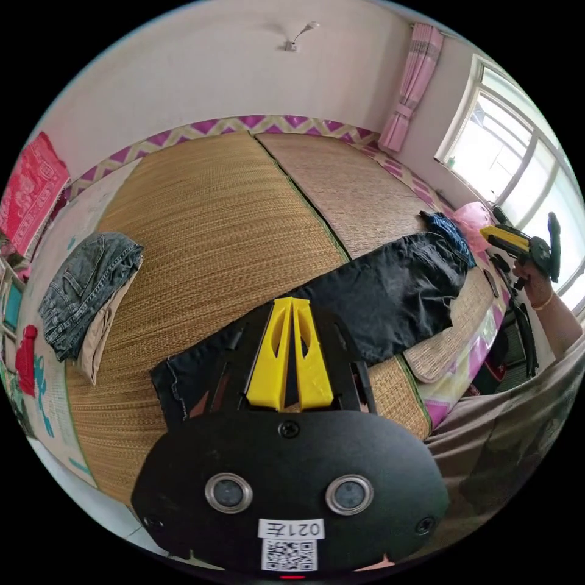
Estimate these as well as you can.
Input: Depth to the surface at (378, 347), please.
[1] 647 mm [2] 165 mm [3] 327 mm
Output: [3] 327 mm
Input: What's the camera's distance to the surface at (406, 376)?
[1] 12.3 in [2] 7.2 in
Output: [1] 12.3 in
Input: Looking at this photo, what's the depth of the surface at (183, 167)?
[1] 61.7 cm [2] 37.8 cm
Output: [1] 61.7 cm
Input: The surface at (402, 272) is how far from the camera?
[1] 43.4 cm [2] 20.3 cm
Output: [1] 43.4 cm
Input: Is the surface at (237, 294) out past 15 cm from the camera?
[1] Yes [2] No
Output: [1] Yes
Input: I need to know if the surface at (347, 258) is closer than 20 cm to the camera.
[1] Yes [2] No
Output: [2] No
